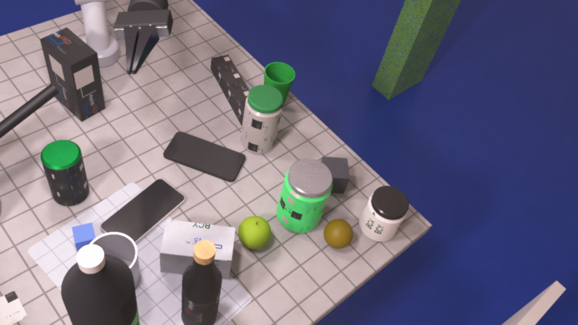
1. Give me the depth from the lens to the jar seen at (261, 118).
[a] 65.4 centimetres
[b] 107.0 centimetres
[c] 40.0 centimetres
[b] 107.0 centimetres
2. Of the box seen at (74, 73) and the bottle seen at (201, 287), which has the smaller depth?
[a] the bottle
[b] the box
[a] the bottle
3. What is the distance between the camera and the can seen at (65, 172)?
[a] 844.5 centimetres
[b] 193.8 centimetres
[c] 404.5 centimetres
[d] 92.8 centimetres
[d] 92.8 centimetres
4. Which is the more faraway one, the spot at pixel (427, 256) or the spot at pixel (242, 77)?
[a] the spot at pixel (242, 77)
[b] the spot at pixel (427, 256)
[b] the spot at pixel (427, 256)
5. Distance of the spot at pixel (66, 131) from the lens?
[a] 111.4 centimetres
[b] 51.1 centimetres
[a] 111.4 centimetres
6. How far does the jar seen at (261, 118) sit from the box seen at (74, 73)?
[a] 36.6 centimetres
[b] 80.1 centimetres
[a] 36.6 centimetres
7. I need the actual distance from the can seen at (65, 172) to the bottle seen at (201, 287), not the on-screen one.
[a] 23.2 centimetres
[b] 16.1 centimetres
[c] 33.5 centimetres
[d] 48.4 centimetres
[c] 33.5 centimetres
